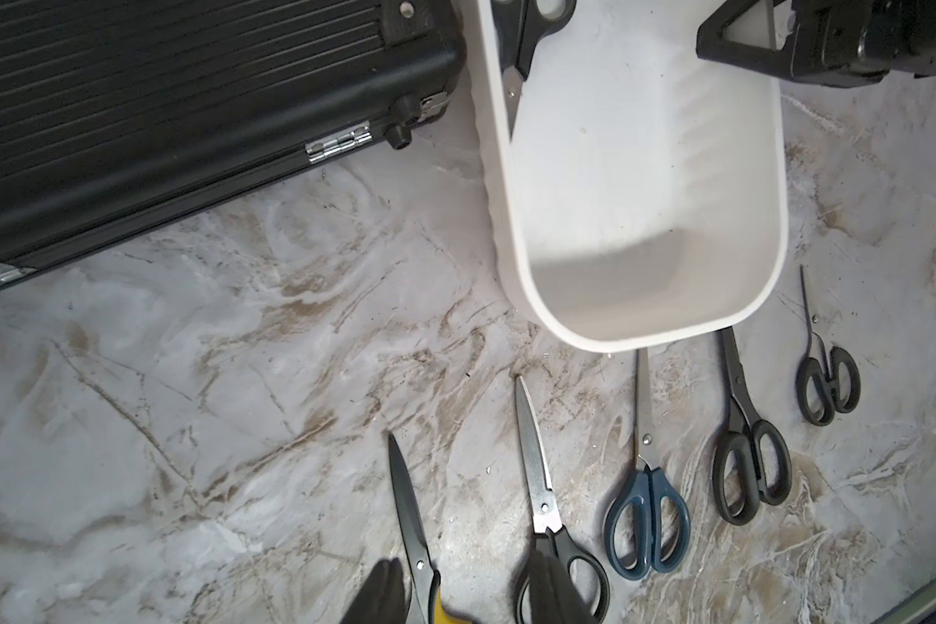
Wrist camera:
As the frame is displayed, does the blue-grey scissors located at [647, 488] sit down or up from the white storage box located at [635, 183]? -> down
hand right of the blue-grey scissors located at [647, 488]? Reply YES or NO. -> NO
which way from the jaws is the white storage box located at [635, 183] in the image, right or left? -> right
